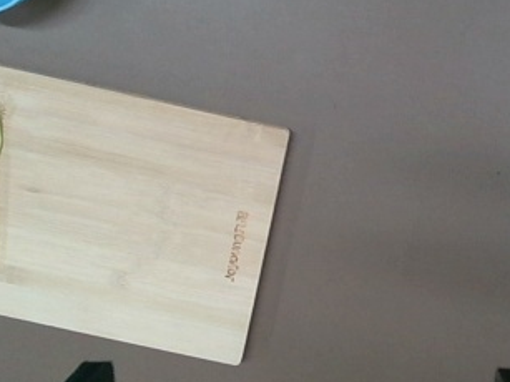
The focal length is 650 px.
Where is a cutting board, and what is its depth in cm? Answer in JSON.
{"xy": [135, 201], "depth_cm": 60.0}
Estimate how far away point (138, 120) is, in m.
0.588
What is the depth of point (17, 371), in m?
0.639
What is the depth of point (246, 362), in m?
0.639
